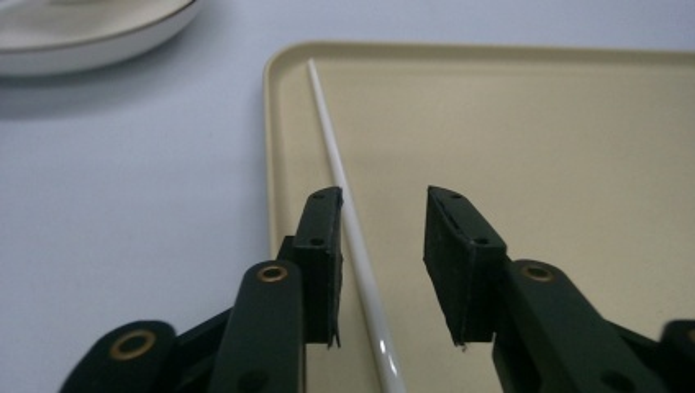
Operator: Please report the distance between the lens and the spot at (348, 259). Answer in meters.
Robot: 0.141 m
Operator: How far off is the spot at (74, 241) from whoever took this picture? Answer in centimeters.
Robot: 13.3 cm
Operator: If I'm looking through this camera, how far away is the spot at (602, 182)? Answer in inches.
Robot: 7.2 in
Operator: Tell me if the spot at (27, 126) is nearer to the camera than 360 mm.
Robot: yes
